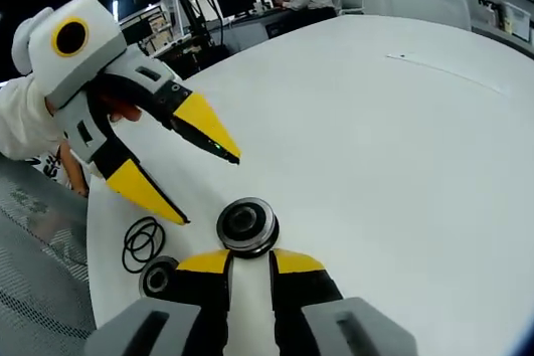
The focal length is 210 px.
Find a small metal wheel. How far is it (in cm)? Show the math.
Location: (248, 224)
Endpoints: (223, 243), (273, 212)
Span in pixels = √((273 - 223)² + (243 - 212)²) = 59 px
True span ≈ 3.9 cm
Distance = focal length × true span / span in pixels = 210 × 3.9 / 59 = 13.9 cm
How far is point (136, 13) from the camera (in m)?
4.360
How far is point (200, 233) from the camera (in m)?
0.163
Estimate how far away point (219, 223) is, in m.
0.144
